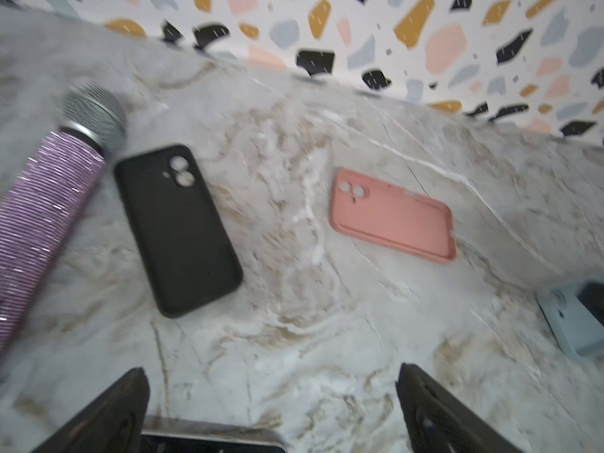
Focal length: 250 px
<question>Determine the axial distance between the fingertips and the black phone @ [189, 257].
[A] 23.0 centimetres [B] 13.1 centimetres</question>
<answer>B</answer>
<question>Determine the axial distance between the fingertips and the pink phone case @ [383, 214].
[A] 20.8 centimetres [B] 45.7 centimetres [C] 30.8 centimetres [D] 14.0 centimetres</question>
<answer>A</answer>
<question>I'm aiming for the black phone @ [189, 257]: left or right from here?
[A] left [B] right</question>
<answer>A</answer>
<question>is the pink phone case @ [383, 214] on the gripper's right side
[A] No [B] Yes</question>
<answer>B</answer>
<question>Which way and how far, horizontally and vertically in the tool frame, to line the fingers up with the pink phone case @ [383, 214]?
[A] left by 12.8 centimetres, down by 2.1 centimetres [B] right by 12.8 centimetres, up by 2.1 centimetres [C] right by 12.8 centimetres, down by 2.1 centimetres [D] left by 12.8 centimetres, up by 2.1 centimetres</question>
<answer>C</answer>
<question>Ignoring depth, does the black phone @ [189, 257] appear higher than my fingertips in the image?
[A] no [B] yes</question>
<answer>B</answer>
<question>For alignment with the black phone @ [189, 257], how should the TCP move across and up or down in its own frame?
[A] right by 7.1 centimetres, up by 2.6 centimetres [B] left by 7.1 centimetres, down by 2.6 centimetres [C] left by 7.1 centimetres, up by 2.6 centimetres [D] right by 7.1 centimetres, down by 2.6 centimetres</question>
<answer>B</answer>
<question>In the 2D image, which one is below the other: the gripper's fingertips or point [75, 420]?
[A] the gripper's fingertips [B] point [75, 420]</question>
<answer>B</answer>
